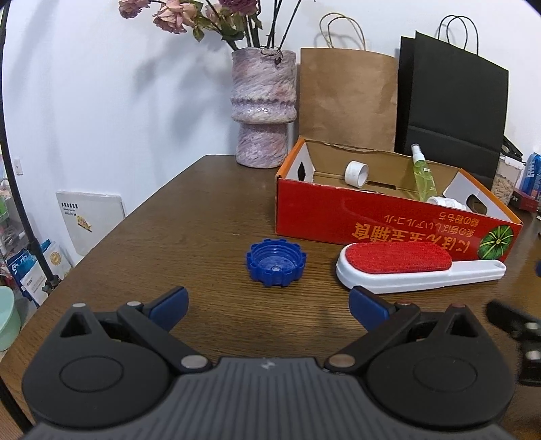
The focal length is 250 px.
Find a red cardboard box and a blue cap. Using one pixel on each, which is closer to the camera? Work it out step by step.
Red cardboard box: at (318, 206), depth ≈ 26.0 cm
Blue cap: at (273, 262), depth ≈ 23.4 cm
Comparison: 23.4 < 26.0
Closer: blue cap
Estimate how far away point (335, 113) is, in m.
0.461
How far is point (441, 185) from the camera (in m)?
0.414
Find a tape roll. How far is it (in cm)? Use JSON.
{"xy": [355, 177], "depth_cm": 40.9}
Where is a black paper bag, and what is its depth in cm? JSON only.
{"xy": [451, 110], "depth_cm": 36.3}
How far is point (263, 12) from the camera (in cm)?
41.9
